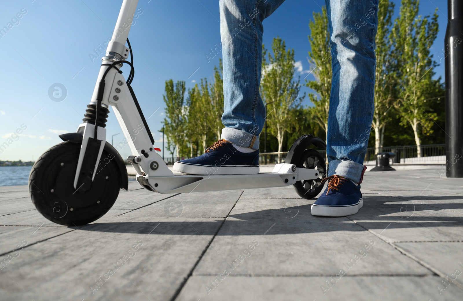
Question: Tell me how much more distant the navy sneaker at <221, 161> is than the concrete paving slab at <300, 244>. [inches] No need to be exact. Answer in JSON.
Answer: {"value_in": 13}

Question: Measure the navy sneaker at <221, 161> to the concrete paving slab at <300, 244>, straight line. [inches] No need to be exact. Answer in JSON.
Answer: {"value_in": 16}

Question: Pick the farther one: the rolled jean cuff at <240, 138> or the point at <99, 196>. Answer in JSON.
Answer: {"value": "rolled jean cuff at <240, 138>"}

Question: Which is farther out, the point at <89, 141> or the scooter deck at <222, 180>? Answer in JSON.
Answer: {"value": "scooter deck at <222, 180>"}

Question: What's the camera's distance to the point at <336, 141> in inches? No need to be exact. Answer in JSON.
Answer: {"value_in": 42}

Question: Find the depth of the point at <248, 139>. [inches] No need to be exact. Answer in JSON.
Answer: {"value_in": 41}

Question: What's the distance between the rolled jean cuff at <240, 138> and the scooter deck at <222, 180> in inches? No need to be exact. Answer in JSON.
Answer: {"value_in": 7}

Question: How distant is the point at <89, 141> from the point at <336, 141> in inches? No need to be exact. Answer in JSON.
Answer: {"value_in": 31}

